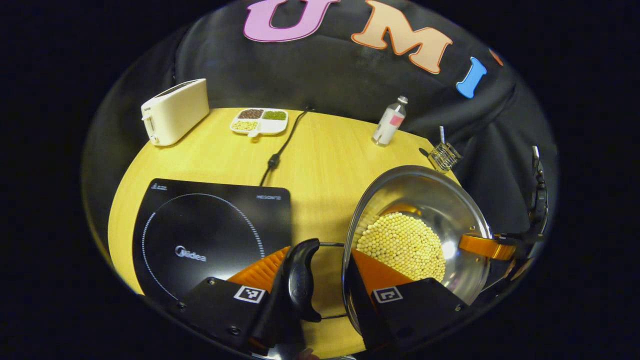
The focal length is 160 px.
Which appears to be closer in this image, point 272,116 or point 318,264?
point 318,264

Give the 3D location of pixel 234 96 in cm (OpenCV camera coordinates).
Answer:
(-31.9, -37.6, 44.9)

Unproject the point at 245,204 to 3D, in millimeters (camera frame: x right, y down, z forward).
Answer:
(-96, 28, 189)

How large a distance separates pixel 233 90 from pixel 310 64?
296 mm

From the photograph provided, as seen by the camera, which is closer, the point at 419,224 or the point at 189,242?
the point at 189,242

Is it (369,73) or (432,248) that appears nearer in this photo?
(432,248)

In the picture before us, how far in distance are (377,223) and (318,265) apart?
110mm

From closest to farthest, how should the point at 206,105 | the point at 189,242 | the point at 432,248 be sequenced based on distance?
the point at 189,242 → the point at 432,248 → the point at 206,105

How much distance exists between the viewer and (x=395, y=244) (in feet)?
0.56

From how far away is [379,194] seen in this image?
0.522 feet

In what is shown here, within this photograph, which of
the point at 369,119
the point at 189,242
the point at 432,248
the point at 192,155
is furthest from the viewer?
the point at 369,119

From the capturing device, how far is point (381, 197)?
16.8 centimetres

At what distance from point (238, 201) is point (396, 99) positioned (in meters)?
0.62

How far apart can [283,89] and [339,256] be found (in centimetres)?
57.0

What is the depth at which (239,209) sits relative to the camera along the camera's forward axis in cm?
18.1

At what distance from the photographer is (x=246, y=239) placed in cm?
16.0

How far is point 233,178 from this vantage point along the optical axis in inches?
10.80

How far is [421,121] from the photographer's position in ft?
1.79

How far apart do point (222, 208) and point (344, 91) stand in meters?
0.53

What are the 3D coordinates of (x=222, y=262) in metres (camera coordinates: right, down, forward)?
(-0.107, 0.097, 0.133)

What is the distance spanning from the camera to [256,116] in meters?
0.41

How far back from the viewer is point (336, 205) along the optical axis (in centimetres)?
28.7

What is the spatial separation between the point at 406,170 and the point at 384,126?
0.31 meters
